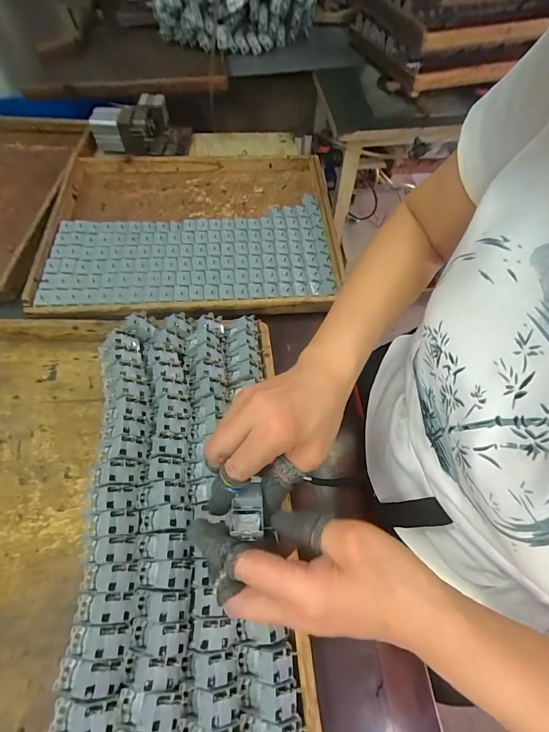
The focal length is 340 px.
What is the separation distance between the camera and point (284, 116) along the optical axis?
1199 millimetres

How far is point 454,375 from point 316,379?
9.9 cm

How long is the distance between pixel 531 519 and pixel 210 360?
346 millimetres

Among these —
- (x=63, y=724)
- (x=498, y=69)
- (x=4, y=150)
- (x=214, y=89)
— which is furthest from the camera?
(x=214, y=89)

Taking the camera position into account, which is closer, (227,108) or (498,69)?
(498,69)

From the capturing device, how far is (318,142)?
0.832 meters

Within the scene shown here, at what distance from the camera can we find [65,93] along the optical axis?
73.9cm

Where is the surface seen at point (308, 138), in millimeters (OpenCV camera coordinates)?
(81, -533, 800)

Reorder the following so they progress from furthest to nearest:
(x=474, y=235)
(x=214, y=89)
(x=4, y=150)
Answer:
1. (x=214, y=89)
2. (x=4, y=150)
3. (x=474, y=235)

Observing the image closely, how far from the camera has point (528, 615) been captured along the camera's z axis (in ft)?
0.924

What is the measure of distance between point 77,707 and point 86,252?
558 mm

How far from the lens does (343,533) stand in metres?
0.218

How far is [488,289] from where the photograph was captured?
208mm

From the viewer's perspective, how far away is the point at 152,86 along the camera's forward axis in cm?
78.0

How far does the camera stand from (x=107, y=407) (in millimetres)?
411

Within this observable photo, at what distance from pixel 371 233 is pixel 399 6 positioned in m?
0.596

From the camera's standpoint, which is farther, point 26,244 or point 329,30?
point 329,30

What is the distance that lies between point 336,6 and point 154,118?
2.399 ft

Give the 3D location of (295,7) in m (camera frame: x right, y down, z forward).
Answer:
(0.055, -0.950, 0.906)

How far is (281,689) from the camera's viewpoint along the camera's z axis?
0.289m

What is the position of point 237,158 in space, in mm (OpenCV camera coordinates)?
(-78, -444, 731)

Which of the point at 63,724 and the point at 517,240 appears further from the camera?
the point at 63,724

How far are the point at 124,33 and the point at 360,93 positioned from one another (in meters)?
0.636
